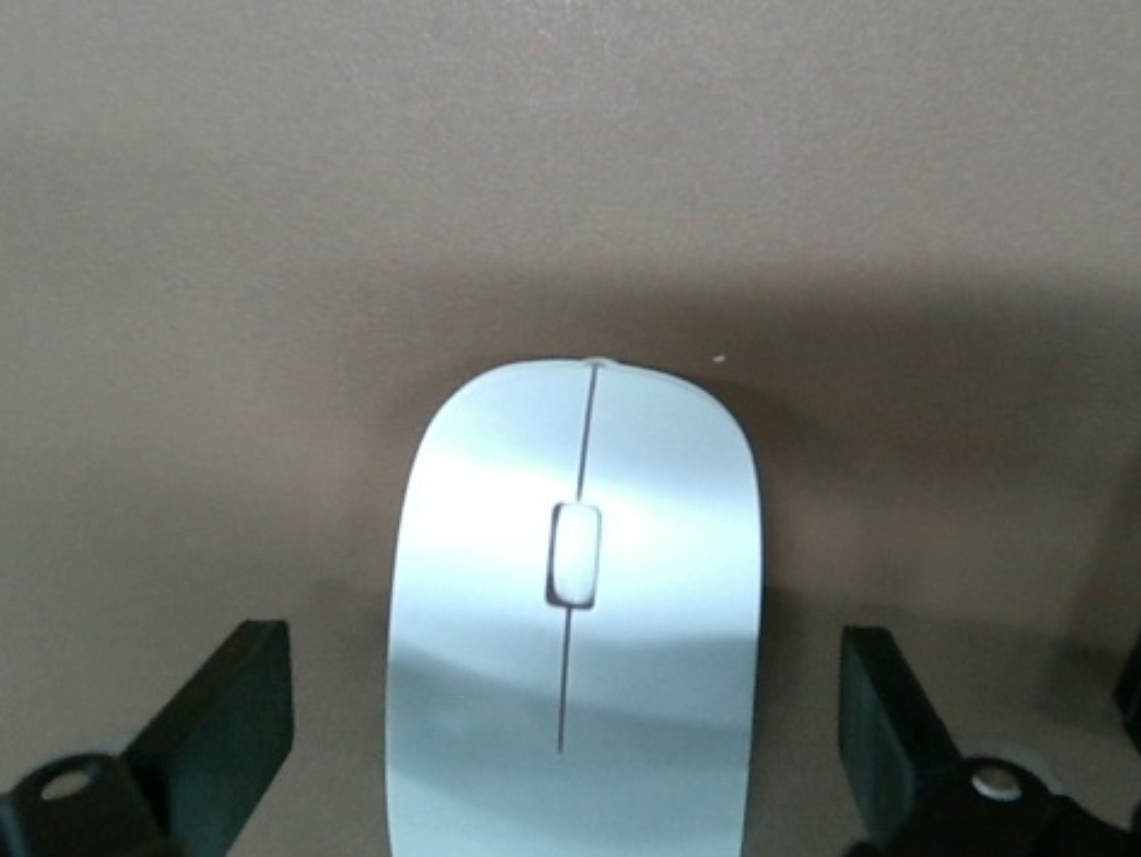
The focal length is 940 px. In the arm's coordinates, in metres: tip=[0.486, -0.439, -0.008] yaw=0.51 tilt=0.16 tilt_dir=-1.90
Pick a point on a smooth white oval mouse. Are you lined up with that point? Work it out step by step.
Smooth white oval mouse: at (578, 610)
Spot straight below the gripper: (567, 647)
Gap right in the image ≈ 0.006 m
Gap up in the image ≈ 0.016 m
Image right, in the arm's axes = (cos(yaw), sin(yaw)) = (cos(0.51), sin(0.51)) = (0.873, 0.488)
Image up, in the arm's axes = (-sin(yaw), cos(yaw)) = (-0.488, 0.873)
Move = gap right × image right + gap up × image up = 0.006 × (0.873, 0.488) + 0.016 × (-0.488, 0.873) = (-0.003, 0.017) m
New position = tip + move = (0.486, -0.439) + (-0.003, 0.017) = (0.483, -0.422) m
Distance to move = √((-0.003)² + 0.017²) = 0.017 m
Lined up (within 0.02 m)? 0.017 < 0.02, so yes
